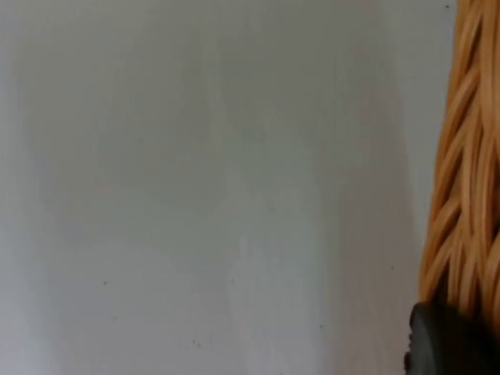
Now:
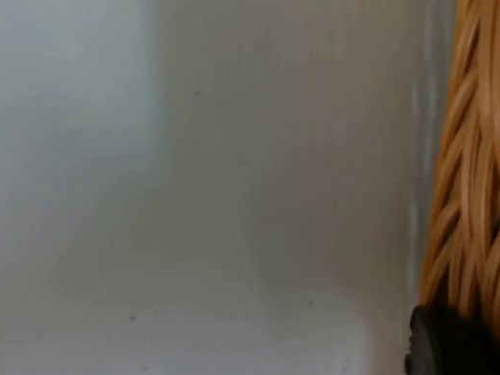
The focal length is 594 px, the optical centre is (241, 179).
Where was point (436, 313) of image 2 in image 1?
on the gripper
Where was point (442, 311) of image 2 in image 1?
on the gripper
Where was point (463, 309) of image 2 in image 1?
on the gripper
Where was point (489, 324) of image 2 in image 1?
on the gripper
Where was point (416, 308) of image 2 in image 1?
on the gripper
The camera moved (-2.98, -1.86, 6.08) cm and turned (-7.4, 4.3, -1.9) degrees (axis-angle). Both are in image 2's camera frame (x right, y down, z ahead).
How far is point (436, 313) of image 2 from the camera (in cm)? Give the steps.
Same point in image 1: it moves with the camera, so can't triangulate
Depth by eye ≈ 11.3 cm
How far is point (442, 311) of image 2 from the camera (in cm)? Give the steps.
Same point in image 1: it moves with the camera, so can't triangulate
Depth by eye ≈ 11.4 cm
